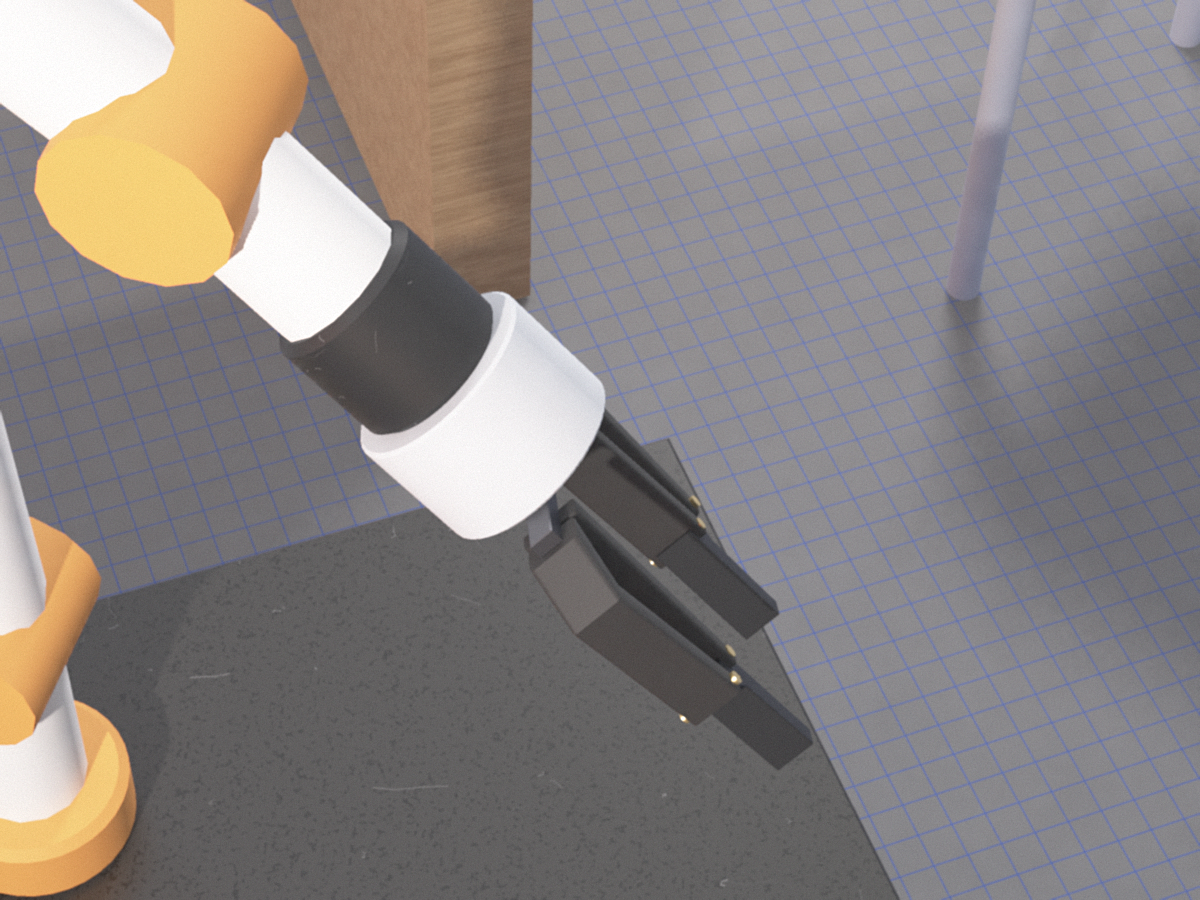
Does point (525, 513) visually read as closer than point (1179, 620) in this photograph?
Yes

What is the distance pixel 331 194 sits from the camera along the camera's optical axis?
2.843ft

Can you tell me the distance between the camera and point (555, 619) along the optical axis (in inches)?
50.34

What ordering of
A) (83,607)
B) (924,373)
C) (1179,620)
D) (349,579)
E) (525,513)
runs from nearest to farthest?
(525,513)
(83,607)
(349,579)
(1179,620)
(924,373)

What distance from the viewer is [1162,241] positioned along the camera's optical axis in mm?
2400

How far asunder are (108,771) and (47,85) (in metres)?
0.436

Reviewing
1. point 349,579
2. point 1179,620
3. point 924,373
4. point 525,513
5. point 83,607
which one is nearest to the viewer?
point 525,513

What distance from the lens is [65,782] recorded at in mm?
1160

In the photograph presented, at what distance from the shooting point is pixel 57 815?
1.169 m

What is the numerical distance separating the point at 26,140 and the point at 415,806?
1358 mm

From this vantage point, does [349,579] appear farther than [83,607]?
Yes

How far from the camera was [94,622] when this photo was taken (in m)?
1.271

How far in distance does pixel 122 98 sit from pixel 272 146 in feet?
0.166

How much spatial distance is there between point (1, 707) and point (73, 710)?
0.074 metres

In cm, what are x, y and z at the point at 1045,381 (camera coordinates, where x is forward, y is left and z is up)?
(230.1, -36.1, 5.6)

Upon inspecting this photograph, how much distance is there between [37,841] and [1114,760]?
3.614 feet

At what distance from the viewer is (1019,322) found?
2.340m

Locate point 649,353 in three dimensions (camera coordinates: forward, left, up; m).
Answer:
(2.309, -0.040, 0.078)

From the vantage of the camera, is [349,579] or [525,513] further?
[349,579]

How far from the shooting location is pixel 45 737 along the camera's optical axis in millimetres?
1128

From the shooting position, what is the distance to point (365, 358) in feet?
2.865

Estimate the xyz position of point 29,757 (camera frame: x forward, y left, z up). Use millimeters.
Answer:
(1131, 227, -123)

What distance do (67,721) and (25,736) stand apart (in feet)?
0.168
